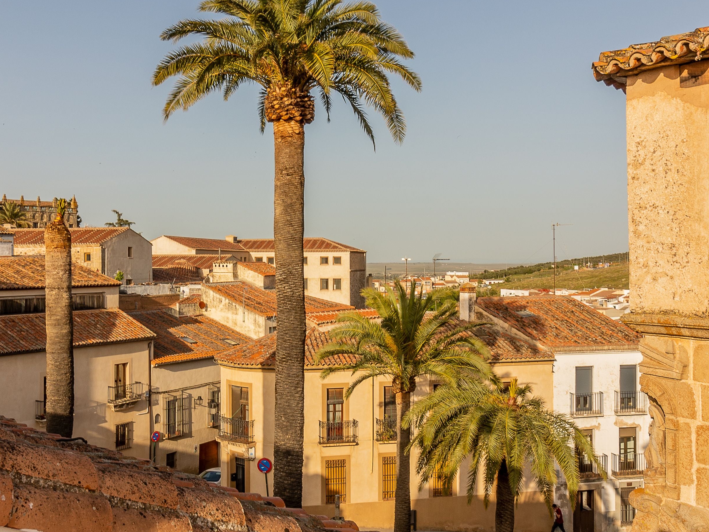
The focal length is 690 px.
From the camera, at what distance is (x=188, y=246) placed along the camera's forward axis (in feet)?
230

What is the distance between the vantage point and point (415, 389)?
22.3 meters

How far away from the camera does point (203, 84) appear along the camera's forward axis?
46.0ft

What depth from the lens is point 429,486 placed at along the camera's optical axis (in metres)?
23.6

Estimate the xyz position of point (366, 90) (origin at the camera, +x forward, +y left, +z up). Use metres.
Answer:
(14.73, -0.24, 3.72)

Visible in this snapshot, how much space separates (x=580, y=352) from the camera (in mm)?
25468

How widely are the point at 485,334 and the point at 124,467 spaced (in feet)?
77.0

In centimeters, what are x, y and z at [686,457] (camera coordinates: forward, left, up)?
(571, -272, -157)

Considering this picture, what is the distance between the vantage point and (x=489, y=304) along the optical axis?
94.3ft

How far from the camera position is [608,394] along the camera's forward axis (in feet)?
84.3

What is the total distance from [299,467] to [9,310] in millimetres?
17354

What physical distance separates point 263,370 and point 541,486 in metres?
10.5

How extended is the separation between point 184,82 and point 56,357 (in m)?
6.80

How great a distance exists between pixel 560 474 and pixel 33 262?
74.9ft

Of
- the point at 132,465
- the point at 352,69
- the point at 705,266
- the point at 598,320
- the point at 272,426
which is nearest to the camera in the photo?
the point at 132,465

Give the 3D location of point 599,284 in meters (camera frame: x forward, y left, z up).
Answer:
(79.57, -27.98, -2.16)

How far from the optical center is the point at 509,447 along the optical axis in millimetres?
15672

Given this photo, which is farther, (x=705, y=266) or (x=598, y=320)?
(x=598, y=320)

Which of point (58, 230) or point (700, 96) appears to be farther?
point (58, 230)

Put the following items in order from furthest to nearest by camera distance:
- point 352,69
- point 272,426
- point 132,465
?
point 272,426, point 352,69, point 132,465

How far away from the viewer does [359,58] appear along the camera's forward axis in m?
14.3

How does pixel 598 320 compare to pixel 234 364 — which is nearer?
pixel 234 364

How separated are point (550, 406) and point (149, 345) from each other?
1608cm
